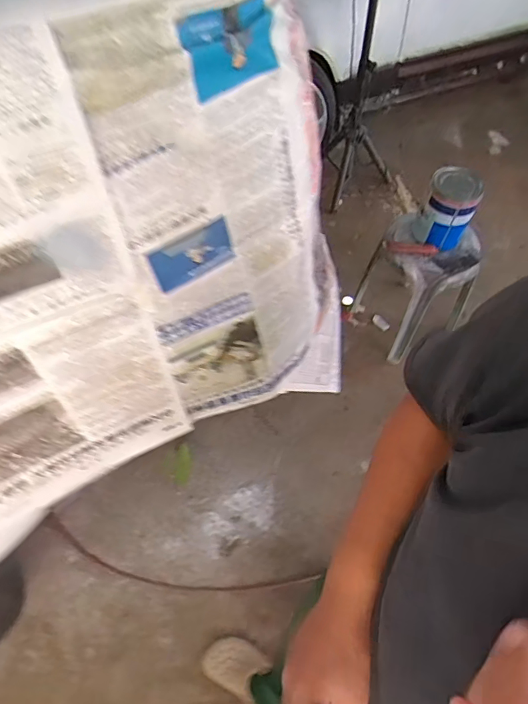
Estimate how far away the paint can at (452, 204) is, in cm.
148.4
